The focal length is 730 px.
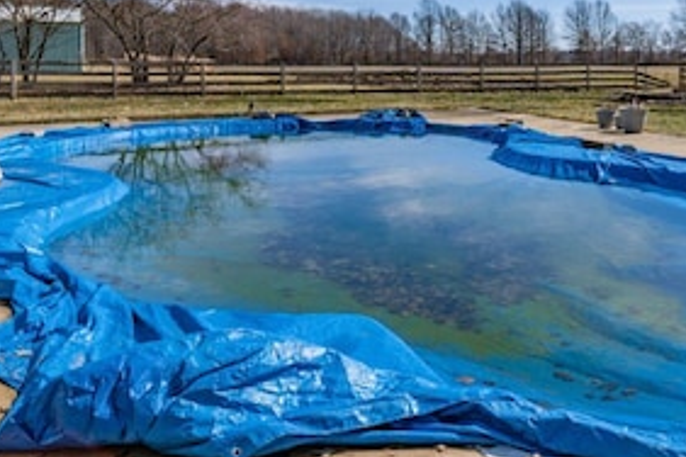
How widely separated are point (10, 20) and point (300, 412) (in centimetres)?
2097

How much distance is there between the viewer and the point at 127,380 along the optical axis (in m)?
2.58

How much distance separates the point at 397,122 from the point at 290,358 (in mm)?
11109

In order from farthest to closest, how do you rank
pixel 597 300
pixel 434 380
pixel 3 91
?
1. pixel 3 91
2. pixel 597 300
3. pixel 434 380

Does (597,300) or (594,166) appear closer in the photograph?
(597,300)

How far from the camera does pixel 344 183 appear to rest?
26.8 ft

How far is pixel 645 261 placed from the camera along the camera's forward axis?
4650 mm

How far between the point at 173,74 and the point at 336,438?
19.5 metres

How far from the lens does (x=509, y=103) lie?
17.8 metres

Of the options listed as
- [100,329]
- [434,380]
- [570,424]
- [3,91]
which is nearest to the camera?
[570,424]

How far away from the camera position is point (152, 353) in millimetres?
2750

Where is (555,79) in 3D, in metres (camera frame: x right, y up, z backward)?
(6.76, 4.73, -22.25)

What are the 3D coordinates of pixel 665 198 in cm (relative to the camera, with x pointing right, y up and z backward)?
(309, 26, -663)

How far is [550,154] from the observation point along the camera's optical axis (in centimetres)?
862

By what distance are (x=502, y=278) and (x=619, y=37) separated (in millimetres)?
47073

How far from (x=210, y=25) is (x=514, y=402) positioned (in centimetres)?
2007

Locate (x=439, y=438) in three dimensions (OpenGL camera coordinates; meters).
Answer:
(0.31, -0.64, -2.36)

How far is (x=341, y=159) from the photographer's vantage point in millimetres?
10172

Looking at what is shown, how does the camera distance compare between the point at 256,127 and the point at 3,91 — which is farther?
the point at 3,91

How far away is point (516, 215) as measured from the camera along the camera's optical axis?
6.27m

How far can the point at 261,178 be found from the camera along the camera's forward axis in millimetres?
8797

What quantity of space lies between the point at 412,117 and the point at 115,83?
28.4ft

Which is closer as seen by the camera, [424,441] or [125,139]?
[424,441]
